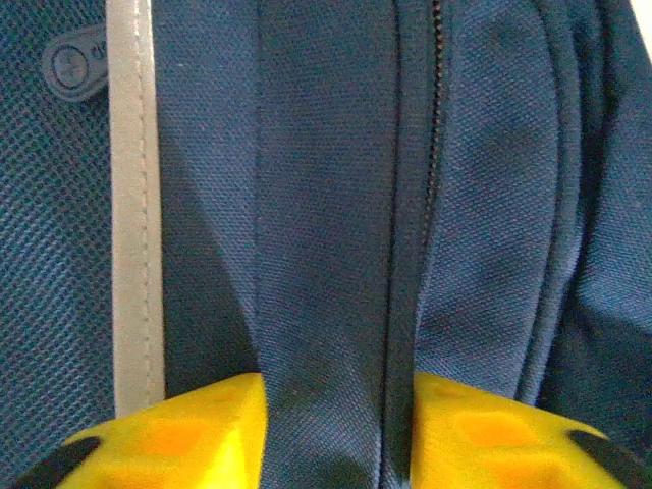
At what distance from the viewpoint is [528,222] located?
3.74 inches

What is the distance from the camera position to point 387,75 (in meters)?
0.081

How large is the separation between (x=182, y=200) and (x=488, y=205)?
0.232 ft

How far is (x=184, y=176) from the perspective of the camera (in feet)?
0.286

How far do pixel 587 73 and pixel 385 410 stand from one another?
93mm

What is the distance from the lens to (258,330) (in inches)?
3.69

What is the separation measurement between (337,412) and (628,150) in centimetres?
9.1

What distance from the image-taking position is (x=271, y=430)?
0.093m

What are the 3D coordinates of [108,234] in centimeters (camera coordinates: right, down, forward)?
(-5.1, -0.2, 9.2)

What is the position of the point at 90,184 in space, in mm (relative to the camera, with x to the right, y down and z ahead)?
(-55, -14, 92)

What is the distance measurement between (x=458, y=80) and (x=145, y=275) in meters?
0.082

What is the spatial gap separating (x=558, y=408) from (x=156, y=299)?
0.109 metres

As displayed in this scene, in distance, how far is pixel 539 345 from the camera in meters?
0.100

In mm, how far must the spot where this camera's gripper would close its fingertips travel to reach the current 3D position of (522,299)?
51

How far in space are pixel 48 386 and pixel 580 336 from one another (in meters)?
0.134

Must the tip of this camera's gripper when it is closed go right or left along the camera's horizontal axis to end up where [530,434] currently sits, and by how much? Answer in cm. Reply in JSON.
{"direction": "right", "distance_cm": 3.2}

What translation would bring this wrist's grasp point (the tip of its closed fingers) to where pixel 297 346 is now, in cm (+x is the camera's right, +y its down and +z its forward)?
(-0.8, -1.1, 0.0)

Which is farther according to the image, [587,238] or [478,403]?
[587,238]

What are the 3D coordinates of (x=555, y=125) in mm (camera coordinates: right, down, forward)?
(55, -28, 95)

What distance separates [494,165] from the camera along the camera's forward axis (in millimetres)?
93

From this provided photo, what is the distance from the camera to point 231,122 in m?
0.086

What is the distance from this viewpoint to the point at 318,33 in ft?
0.273
